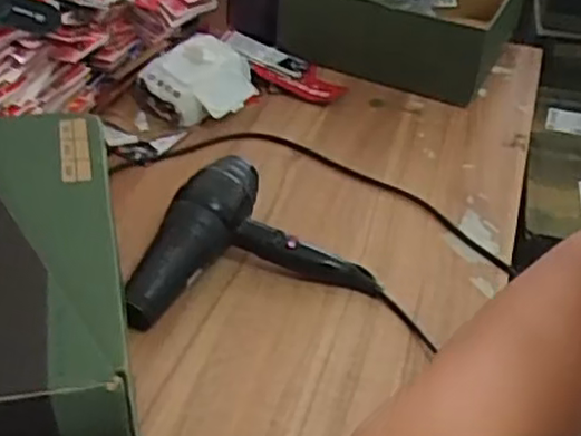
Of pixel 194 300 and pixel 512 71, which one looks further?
pixel 512 71

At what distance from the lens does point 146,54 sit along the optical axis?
1.155 metres

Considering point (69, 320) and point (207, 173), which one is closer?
point (69, 320)

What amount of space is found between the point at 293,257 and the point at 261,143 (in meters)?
0.248

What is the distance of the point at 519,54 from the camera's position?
1323mm

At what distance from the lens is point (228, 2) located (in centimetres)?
123.1

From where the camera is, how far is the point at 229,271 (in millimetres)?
909

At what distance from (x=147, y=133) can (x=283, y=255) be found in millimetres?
324

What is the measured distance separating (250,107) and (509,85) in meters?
0.413

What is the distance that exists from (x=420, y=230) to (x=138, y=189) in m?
0.366

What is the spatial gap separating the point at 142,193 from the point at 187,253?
0.636 feet

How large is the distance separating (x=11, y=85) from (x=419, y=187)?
0.531 m

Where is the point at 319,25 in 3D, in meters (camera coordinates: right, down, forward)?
(0.043, -0.298, 1.233)

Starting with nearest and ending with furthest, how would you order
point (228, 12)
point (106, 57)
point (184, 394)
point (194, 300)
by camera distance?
point (184, 394) → point (194, 300) → point (106, 57) → point (228, 12)

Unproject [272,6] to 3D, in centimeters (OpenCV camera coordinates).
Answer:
(-3.0, -33.1, 124.0)

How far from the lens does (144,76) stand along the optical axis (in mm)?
1113

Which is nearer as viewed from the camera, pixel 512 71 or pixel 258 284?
pixel 258 284

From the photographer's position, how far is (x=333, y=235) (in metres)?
0.967

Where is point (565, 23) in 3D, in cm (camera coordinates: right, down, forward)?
(55.6, -39.2, 164.7)

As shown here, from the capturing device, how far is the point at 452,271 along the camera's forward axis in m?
0.942

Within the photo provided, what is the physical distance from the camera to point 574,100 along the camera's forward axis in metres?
1.648

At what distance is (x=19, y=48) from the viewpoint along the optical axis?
0.891 m

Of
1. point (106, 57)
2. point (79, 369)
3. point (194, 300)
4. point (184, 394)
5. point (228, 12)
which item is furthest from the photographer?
point (228, 12)
